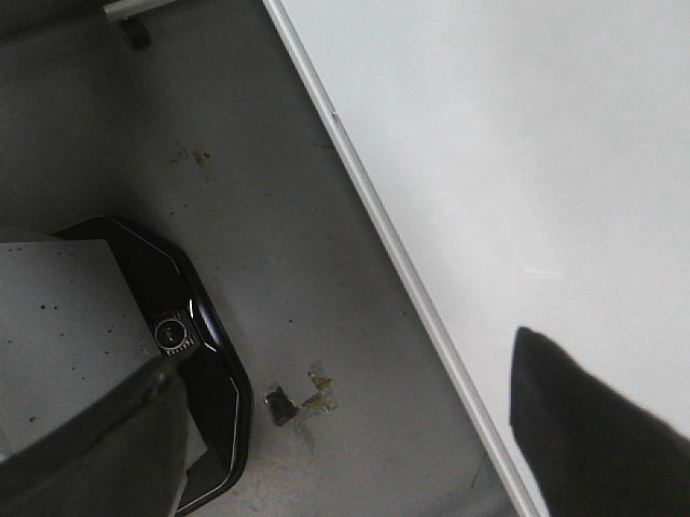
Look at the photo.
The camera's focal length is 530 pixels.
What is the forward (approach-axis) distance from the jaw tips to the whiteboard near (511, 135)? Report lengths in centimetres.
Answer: 23.6
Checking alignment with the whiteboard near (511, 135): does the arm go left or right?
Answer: right
